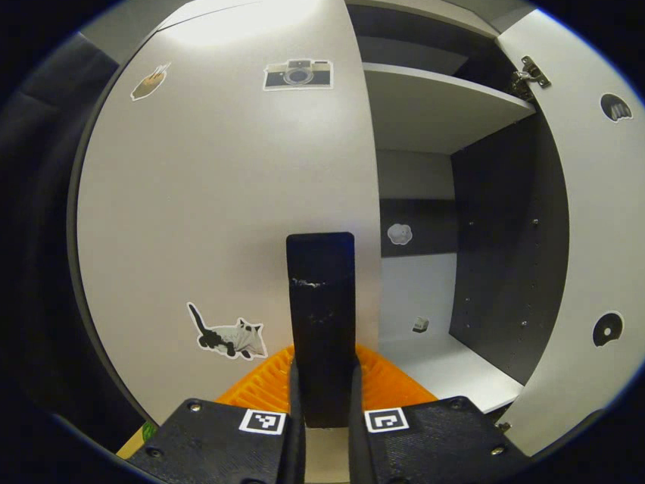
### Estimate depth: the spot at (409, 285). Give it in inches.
Approximately 17.7 in

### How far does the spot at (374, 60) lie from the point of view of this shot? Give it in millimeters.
Approximately 301 mm

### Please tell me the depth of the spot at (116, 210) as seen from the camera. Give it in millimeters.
Approximately 129 mm

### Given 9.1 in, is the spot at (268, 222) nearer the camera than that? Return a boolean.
True

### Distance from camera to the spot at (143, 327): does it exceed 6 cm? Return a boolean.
True

